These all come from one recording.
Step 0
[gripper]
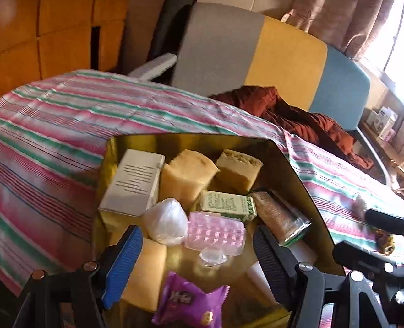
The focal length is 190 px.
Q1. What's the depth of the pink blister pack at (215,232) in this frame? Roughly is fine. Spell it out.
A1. twenty centimetres

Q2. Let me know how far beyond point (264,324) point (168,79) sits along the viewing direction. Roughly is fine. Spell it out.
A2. eighty-four centimetres

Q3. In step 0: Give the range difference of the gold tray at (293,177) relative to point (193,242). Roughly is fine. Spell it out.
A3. nine centimetres

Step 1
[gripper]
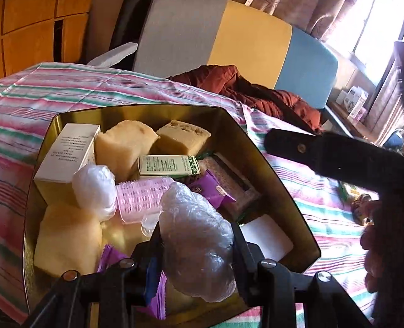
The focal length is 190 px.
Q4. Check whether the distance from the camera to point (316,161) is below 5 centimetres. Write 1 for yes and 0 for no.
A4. 0

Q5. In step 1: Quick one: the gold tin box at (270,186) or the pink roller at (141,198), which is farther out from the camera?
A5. the gold tin box

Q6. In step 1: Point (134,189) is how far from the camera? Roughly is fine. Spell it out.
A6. eighteen centimetres

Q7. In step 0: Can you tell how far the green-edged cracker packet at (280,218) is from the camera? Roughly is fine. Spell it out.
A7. twenty-four centimetres

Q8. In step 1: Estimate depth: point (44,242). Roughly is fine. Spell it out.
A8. eleven centimetres

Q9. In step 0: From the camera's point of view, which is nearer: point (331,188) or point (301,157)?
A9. point (331,188)

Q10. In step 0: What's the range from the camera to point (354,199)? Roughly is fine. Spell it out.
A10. thirty-seven centimetres

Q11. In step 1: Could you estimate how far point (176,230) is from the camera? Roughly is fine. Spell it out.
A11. ten centimetres

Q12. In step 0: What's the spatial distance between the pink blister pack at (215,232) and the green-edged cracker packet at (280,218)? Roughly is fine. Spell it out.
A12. ten centimetres

